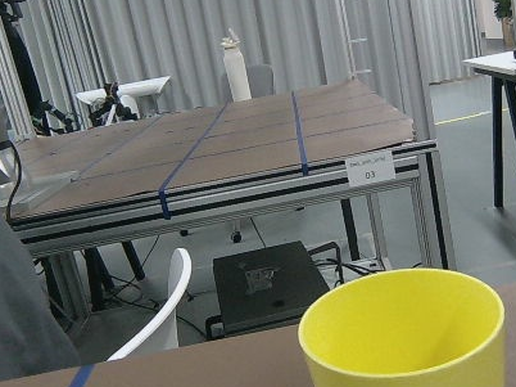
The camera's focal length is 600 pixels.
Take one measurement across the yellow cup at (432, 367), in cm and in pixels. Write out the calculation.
True span ≈ 6.8 cm
Edges: (308, 367), (503, 367)
Span in the image = 503 − 308 = 195 px
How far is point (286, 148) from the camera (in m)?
1.18
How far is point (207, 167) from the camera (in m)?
1.14
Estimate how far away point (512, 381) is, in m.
0.32
